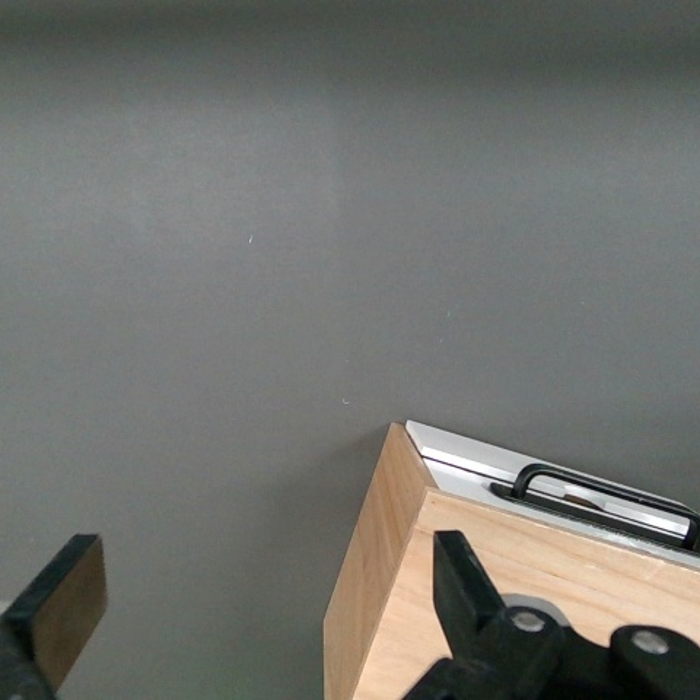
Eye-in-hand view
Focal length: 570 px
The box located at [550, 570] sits three hundred forty-three millimetres from the gripper's fingertips.
